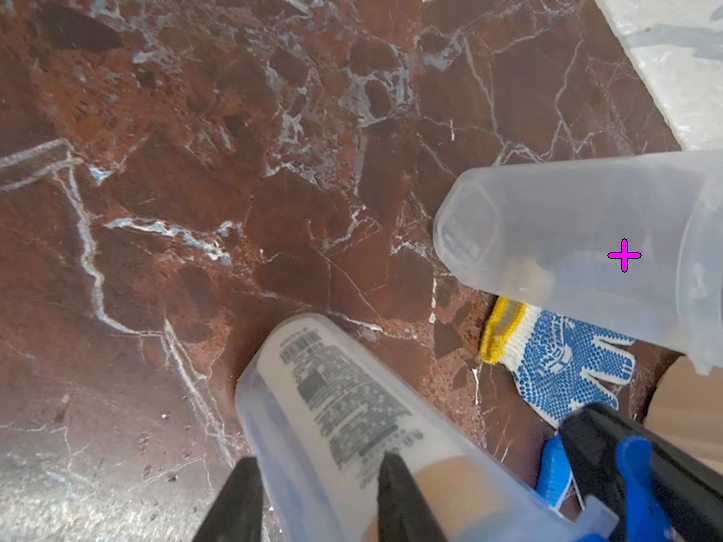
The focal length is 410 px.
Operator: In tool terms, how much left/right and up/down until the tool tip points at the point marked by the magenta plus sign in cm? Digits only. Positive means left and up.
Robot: -12.1, +1.2
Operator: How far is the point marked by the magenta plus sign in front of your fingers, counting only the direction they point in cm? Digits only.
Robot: 8.0
